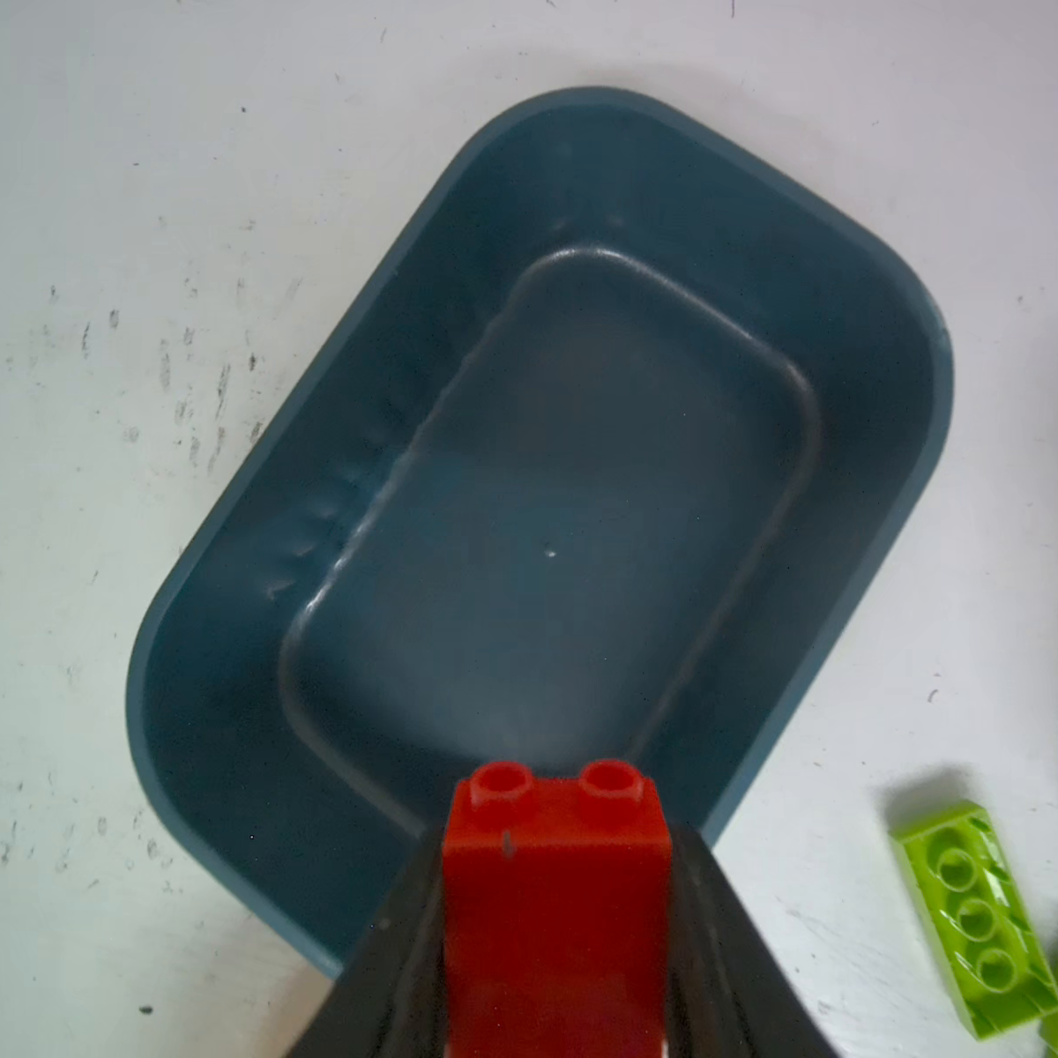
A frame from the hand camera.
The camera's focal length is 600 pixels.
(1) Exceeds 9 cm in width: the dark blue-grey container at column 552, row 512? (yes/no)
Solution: Yes.
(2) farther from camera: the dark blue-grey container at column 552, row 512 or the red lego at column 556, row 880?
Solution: The dark blue-grey container, by depth.
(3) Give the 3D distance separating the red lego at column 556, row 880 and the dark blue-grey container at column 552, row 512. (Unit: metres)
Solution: approx 0.159 m
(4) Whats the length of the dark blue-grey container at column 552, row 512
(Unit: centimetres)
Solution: Estimated 24.3 cm.
